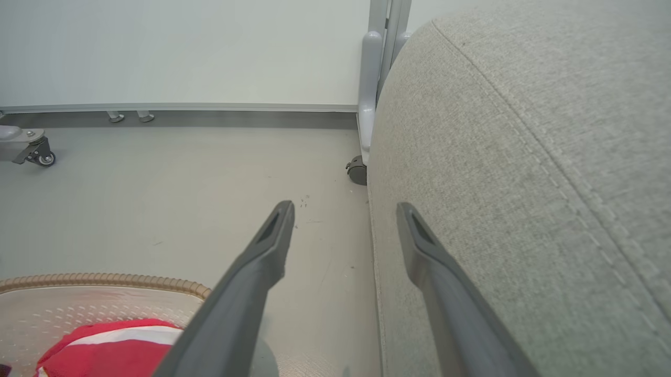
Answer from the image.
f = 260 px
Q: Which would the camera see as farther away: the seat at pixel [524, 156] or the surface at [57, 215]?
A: Looks like the surface at [57, 215].
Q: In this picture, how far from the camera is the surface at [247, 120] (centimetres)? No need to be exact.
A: That's 70 centimetres.
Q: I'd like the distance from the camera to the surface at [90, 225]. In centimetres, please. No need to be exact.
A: Roughly 47 centimetres from the viewpoint.
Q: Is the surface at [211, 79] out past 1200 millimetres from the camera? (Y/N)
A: N.
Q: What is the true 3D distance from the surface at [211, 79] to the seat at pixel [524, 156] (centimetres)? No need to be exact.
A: Somewhere around 63 centimetres.
